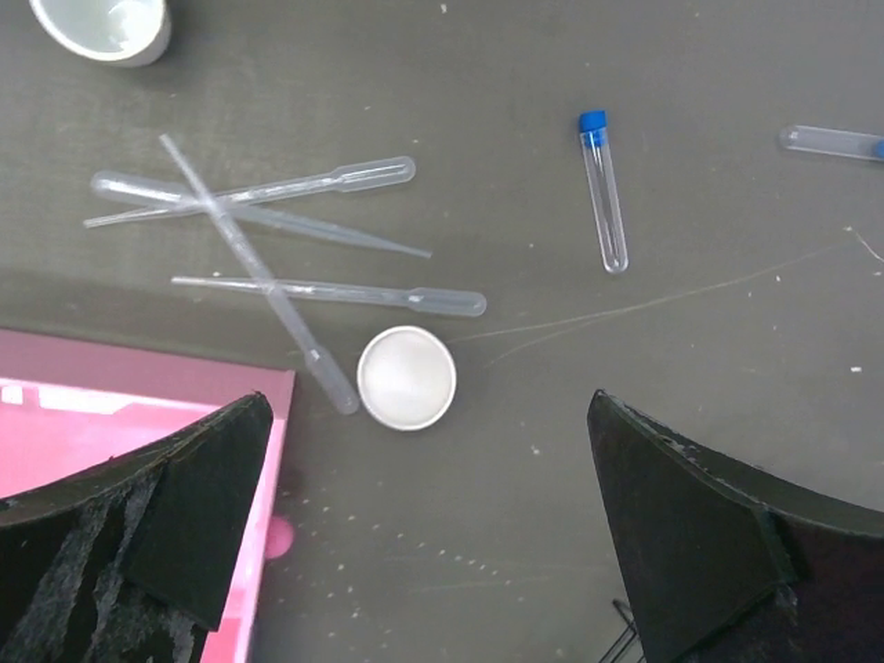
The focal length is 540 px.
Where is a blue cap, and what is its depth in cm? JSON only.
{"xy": [594, 120], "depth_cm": 27.3}
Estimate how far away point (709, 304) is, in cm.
31.8
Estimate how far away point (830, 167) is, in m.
0.315
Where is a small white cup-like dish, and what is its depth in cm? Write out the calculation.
Position in the image: (406, 376)
Endpoints: (406, 326), (406, 430)
Size in pixels = 430 - 326 = 104 px
Physical size ≈ 5.3 cm
Distance from the camera = focal length · physical size / size in pixels = 540 · 5.3 / 104 = 27.5 cm
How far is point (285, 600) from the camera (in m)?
0.305
